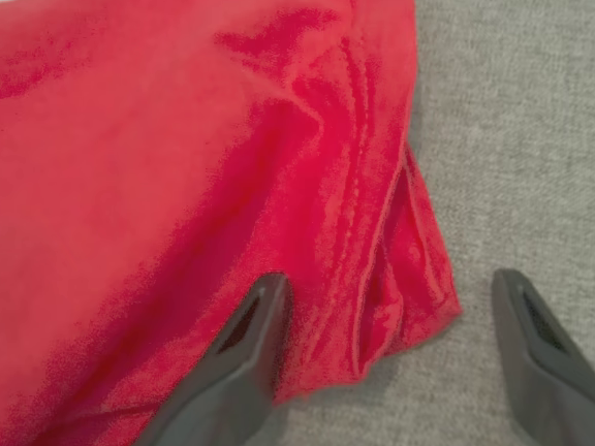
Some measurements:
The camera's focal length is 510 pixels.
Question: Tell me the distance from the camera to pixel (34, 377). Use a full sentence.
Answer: The distance between the camera and pixel (34, 377) comes out to 96 mm.

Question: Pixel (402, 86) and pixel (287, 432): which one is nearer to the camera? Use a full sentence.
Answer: In the comparison between pixel (402, 86) and pixel (287, 432), the closer to the camera is pixel (287, 432).

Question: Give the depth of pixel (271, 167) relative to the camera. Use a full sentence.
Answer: The range from the camera to pixel (271, 167) is 116 mm.

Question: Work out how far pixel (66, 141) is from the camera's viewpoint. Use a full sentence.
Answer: Measured from the camera, pixel (66, 141) is 129 mm away.

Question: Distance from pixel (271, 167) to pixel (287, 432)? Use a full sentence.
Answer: The distance of pixel (287, 432) from pixel (271, 167) is about 56 mm.

